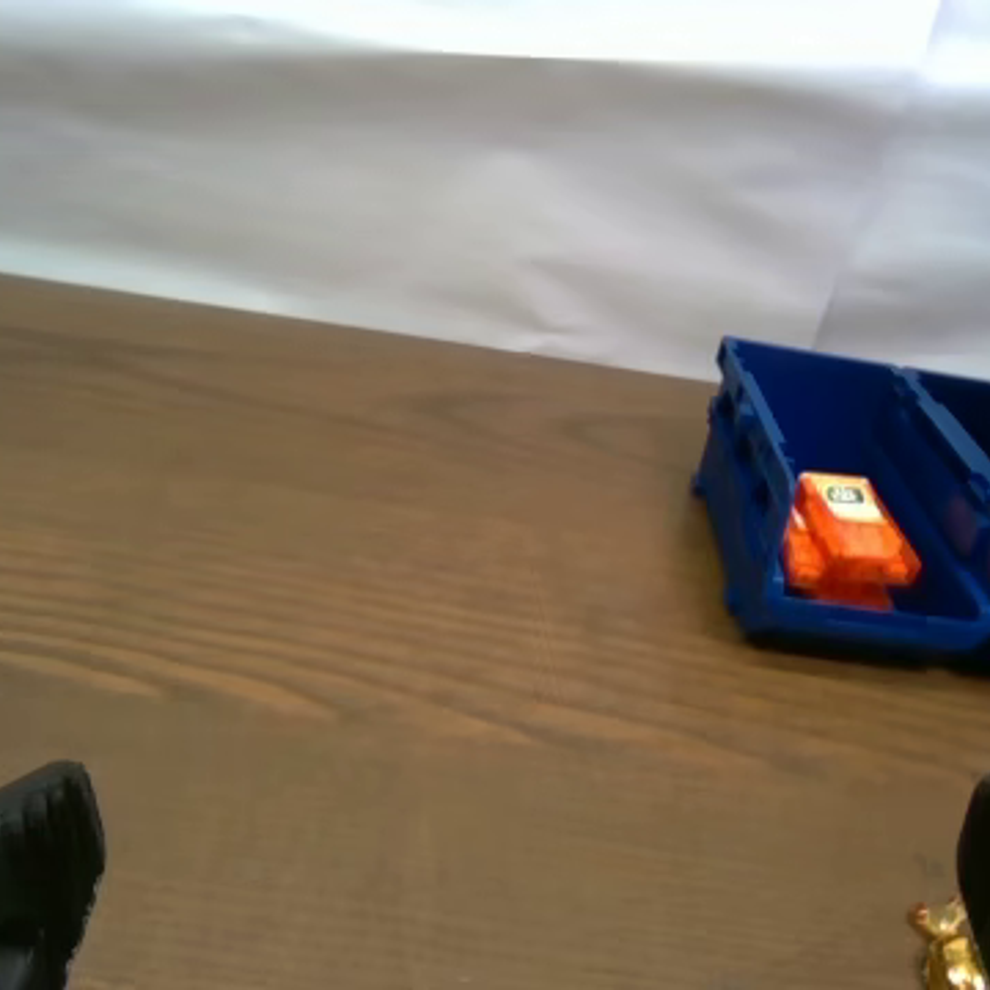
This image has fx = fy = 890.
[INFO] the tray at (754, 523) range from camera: 0.39 meters
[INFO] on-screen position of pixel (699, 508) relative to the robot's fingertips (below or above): above
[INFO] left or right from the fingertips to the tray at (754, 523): right
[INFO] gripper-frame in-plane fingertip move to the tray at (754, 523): 0.09 meters right / 0.11 meters down
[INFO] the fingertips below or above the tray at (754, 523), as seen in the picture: below
